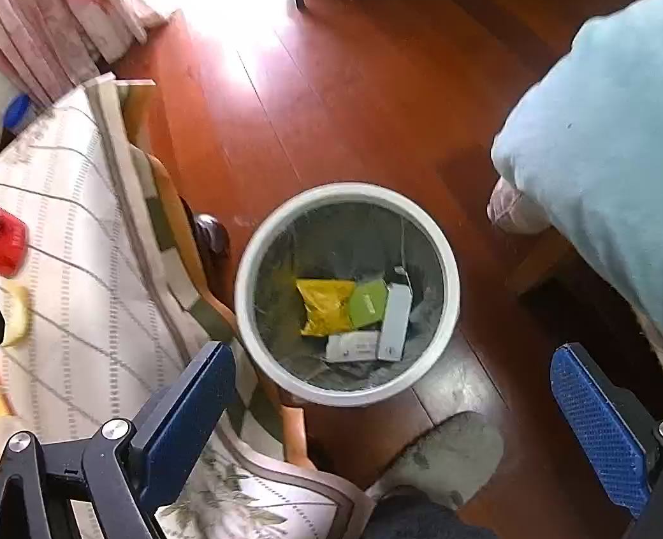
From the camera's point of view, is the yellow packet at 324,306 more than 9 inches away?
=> Yes
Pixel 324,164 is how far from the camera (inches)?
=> 30.7 inches
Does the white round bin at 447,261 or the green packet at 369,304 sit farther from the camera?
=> The green packet
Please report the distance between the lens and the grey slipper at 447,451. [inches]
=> 20.1 inches
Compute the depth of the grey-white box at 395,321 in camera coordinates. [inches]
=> 21.1 inches
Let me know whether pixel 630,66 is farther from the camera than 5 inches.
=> Yes
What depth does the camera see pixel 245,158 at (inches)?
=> 32.5 inches
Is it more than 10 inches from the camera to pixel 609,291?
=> Yes
